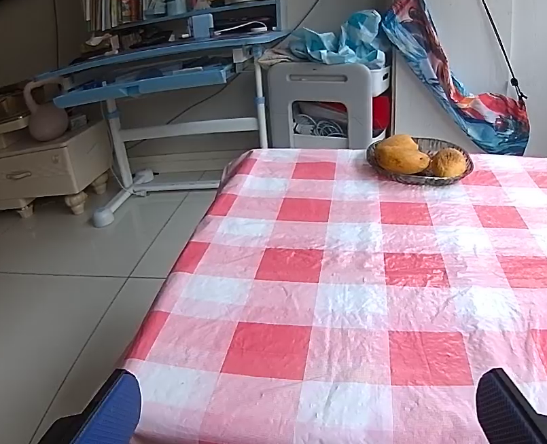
### Locate the red-and-white checked tablecloth with one point. Answer "missing" if you can't see it.
[411, 290]

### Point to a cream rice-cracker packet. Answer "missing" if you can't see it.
missing

### What's the camera depth reading for the point at [405, 291]? Roughly is fine. Write numbers in words.
Thirty-three centimetres

### Locate a blue desk with one point. Answer "missing" if you can't see it.
[166, 72]

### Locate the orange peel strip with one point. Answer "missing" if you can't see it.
missing

### How far does the camera sit from the point at [100, 117]? Roughly is fine. Write numbers in words.
One hundred fifty-nine centimetres

